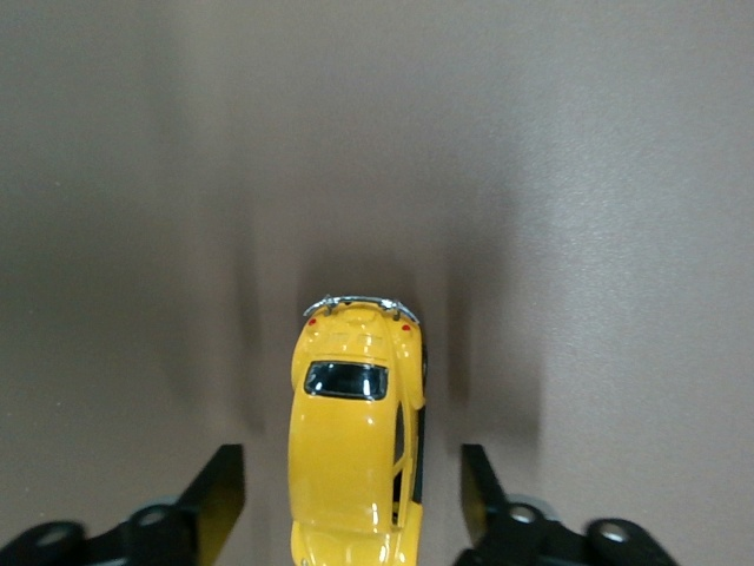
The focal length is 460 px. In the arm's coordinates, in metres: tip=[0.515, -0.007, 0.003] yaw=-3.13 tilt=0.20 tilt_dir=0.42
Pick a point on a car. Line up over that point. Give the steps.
Car: at (354, 442)
Spot straight below the gripper: (352, 460)
Error right in the image ≈ 0.006 m
Error up in the image ≈ 0.019 m
Image right, in the arm's axes = (cos(yaw), sin(yaw)) = (cos(-3.13), sin(-3.13)) = (-1.000, -0.012)
Image up, in the arm's axes = (-sin(yaw), cos(yaw)) = (0.012, -1.000)
Move = error right × image right + error up × image up = 0.006 × (-1.000, -0.012) + 0.019 × (0.012, -1.000) = (-0.006, -0.019) m
New position = tip + move = (0.515, -0.007) + (-0.006, -0.019) = (0.509, -0.026) m
Length of the move = √((-0.006)² + (-0.019)²) = 0.01992 m
Lined up already (within 0.02 m)? 0.01992 < 0.02, so yes
